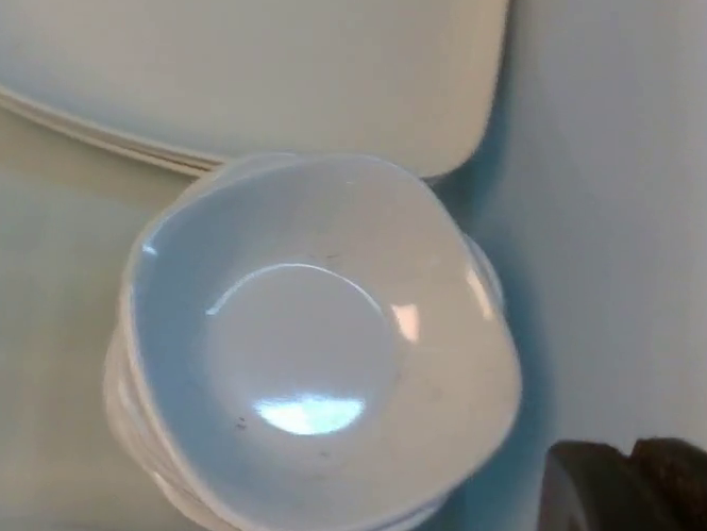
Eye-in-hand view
> I'd like to know which is nearer the camera: pixel (x=368, y=59) or pixel (x=546, y=491).
pixel (x=546, y=491)
> Straight-line distance, pixel (x=409, y=244) to pixel (x=108, y=187) (millimetres)?
130
> Of pixel (x=657, y=180) and pixel (x=543, y=260), which sits deeper in the scene?
pixel (x=543, y=260)
